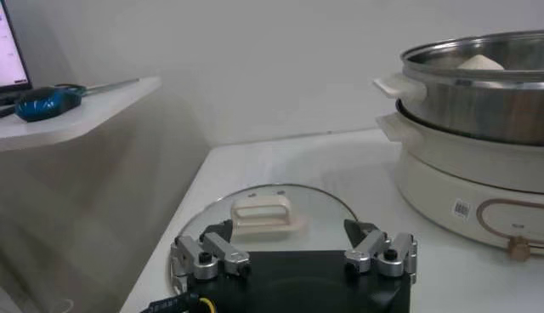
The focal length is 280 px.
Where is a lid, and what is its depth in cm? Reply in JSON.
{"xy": [287, 218], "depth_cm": 39.0}
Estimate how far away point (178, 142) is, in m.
0.757
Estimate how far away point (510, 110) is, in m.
0.266
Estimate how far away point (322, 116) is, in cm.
71.8
